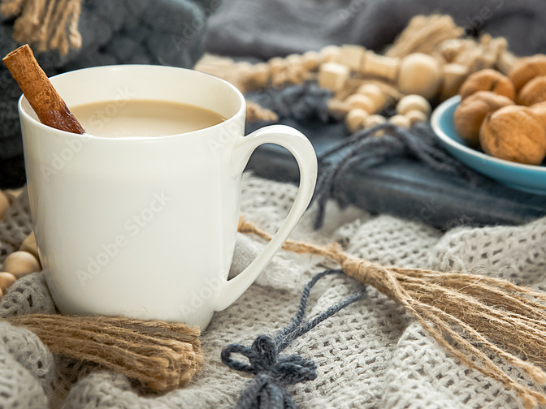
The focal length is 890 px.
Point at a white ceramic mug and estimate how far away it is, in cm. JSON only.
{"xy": [148, 200], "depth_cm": 32.1}
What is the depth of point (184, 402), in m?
0.325
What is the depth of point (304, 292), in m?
0.391
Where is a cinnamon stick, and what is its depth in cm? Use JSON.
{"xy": [40, 91], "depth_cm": 33.2}
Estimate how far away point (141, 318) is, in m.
0.351
